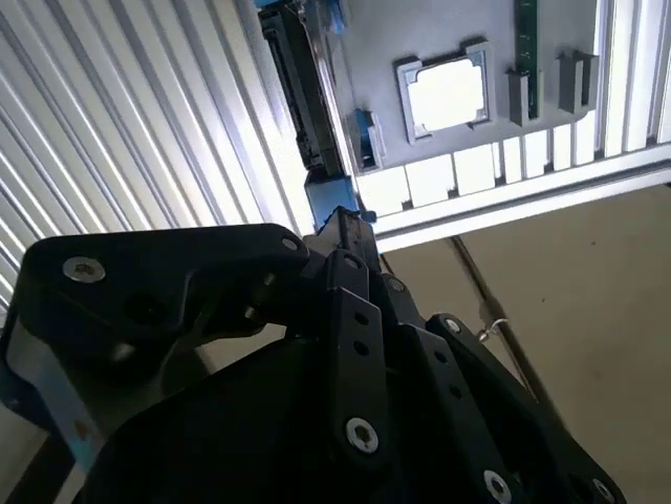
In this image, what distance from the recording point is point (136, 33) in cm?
28.7

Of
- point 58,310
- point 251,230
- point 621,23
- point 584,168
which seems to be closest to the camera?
point 58,310

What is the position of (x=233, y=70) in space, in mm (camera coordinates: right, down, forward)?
(-73, -130, 300)

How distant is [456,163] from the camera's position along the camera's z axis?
1.110 ft

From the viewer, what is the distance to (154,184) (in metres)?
0.349

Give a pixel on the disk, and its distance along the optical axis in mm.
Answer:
(301, 89), 161 mm

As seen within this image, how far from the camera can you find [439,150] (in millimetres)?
322

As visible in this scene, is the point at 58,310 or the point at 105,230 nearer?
the point at 58,310

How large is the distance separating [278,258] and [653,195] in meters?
1.481

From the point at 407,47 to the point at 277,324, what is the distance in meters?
0.236

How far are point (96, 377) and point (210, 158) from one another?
292 mm

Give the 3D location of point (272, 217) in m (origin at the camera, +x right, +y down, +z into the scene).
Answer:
(-0.054, -0.028, 0.366)

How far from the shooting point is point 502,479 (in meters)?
0.067

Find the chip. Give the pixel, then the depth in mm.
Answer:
[447, 91], 290 mm

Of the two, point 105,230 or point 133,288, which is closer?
point 133,288

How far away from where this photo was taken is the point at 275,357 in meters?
0.083

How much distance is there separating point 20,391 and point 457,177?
325 millimetres

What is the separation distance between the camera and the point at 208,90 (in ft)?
1.009

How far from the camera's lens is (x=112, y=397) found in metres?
0.067
